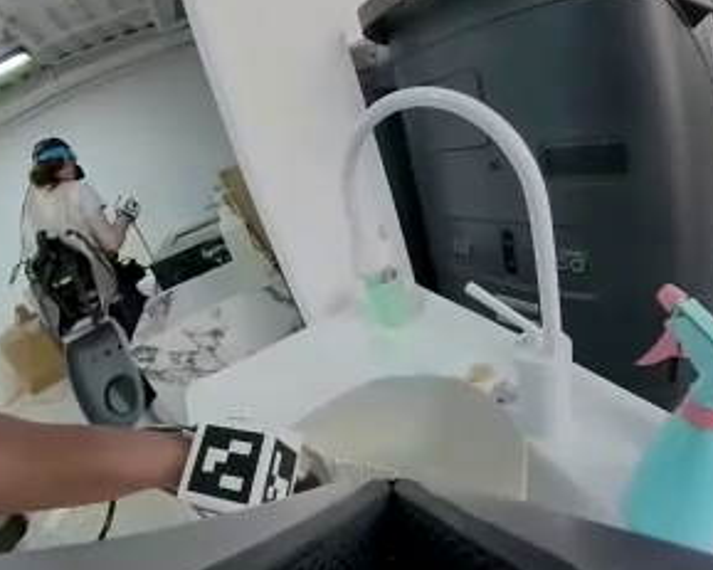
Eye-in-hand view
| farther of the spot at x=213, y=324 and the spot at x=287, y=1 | the spot at x=213, y=324 |
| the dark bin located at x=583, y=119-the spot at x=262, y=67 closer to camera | the dark bin located at x=583, y=119 |
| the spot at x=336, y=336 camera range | 68.6 centimetres |
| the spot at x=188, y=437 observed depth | 29.8 centimetres |
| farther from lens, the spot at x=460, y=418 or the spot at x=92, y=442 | the spot at x=460, y=418 |
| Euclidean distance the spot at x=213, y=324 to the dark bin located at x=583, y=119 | 96.2 centimetres |
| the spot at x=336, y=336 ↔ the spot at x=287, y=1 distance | 61.9 centimetres |
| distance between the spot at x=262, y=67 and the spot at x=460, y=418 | 64.3 centimetres |
